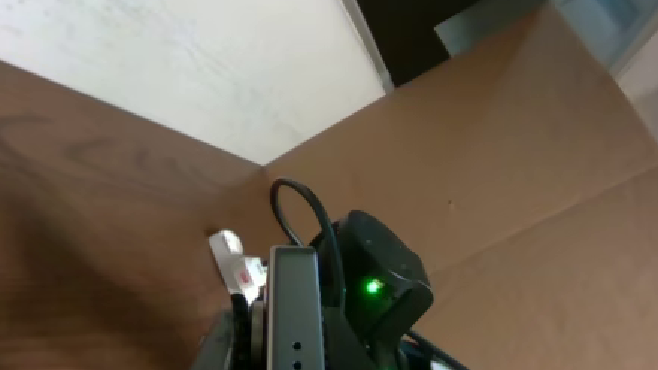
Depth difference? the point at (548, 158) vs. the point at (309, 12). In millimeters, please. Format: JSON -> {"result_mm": 315}
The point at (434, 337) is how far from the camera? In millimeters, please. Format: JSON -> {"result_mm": 1057}
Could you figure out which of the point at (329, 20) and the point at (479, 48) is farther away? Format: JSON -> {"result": "point at (479, 48)"}
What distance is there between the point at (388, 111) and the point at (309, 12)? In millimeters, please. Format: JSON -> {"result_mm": 461}
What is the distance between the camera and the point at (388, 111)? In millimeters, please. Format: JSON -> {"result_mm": 1141}
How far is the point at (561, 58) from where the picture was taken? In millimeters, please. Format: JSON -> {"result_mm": 1050}
